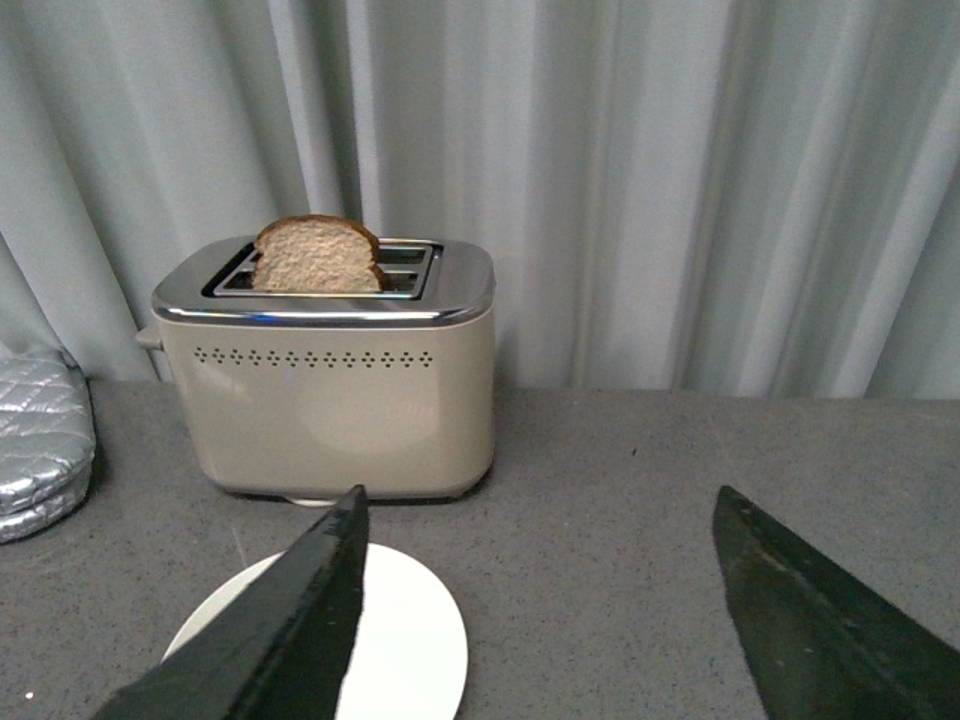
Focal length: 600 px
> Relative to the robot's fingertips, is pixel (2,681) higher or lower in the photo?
lower
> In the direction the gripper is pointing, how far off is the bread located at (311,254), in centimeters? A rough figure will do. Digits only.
35
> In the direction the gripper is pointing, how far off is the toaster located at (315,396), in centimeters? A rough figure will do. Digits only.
29
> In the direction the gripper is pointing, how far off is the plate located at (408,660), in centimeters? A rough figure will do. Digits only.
15
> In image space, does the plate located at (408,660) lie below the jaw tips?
yes
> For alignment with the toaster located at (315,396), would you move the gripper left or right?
left
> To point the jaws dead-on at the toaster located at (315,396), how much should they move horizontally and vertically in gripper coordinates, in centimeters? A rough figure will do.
13 left / 17 down
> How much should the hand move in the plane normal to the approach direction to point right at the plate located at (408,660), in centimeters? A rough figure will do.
5 left / 27 down
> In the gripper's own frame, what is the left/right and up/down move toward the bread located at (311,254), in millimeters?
135 left / 79 down
